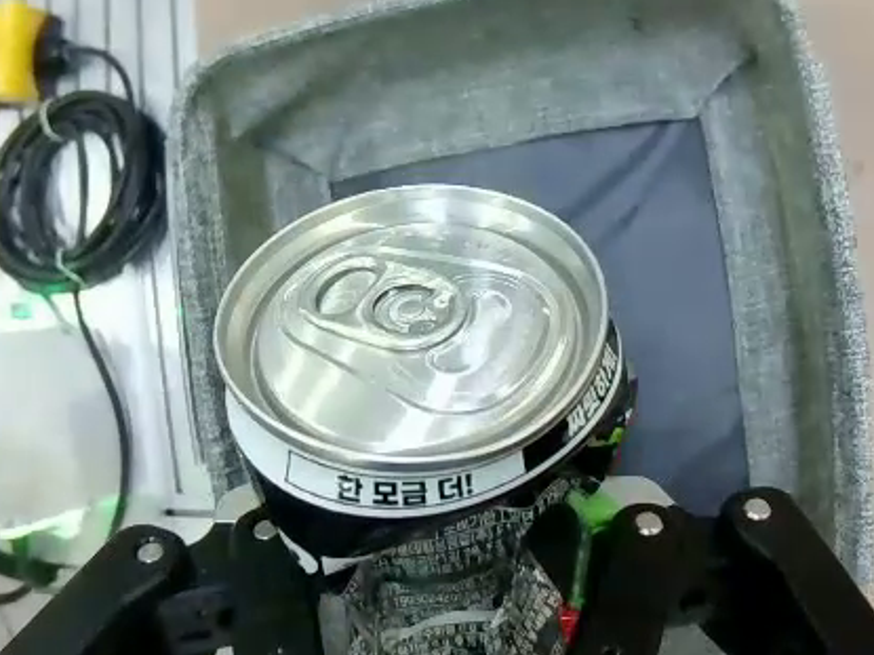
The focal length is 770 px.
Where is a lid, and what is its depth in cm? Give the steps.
Location: (418, 327)
Endpoints: (217, 356), (605, 300)
Apparent span = √((605 − 217)² + (356 − 300)²) = 392 px
Real span ≈ 5.7 cm
Depth = focal length × real span / apparent span = 770 × 5.7 / 392 = 11.2 cm
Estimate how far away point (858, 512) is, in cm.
20.1
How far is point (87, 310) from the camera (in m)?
0.511
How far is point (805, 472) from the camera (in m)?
0.261
